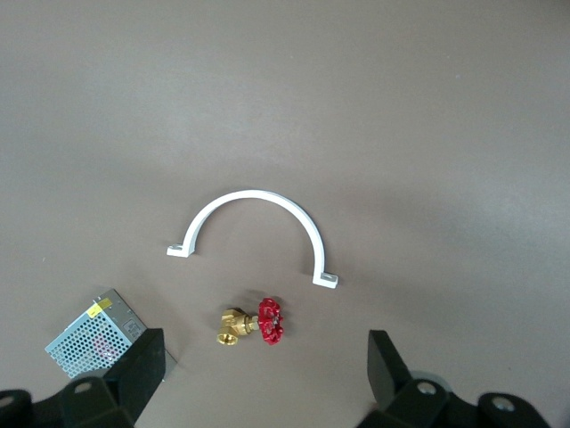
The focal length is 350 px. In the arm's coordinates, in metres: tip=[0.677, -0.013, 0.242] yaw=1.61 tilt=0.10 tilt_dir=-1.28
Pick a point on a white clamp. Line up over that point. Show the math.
White clamp: at (183, 250)
Spot straight below the gripper: (300, 246)
Gap right in the image ~ -0.134 m
Gap up in the image ~ 0.001 m
Image right, in the arm's axes = (cos(yaw), sin(yaw)) = (cos(1.61), sin(1.61)) = (-0.039, 0.999)
Image up, in the arm's axes = (-sin(yaw), cos(yaw)) = (-0.999, -0.039)
Move = gap right * image right + gap up * image up = -0.134 * (-0.039, 0.999) + 0.001 * (-0.999, -0.039) = (0.004, -0.134) m
New position = tip + move = (0.677, -0.013) + (0.004, -0.134) = (0.681, -0.147) m
Length of the move = sqrt(0.004**2 + (-0.134)**2) = 0.134 m
Already lined up (within 0.02 m)? 0.134 >= 0.02, so no
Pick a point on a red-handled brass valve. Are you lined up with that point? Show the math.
Red-handled brass valve: at (238, 323)
Spot straight below the gripper: (300, 246)
Gap right in the image ~ -0.072 m
Gap up in the image ~ -0.085 m
Image right, in the arm's axes = (cos(yaw), sin(yaw)) = (cos(1.61), sin(1.61)) = (-0.039, 0.999)
Image up, in the arm's axes = (-sin(yaw), cos(yaw)) = (-0.999, -0.039)
Move = gap right * image right + gap up * image up = -0.072 * (-0.039, 0.999) + (-0.085) * (-0.999, -0.039) = (0.088, -0.069) m
New position = tip + move = (0.677, -0.013) + (0.088, -0.069) = (0.765, -0.082) m
Length of the move = sqrt(0.088**2 + (-0.069)**2) = 0.112 m
Lined up (within 0.02 m)? 0.112 >= 0.02, so no
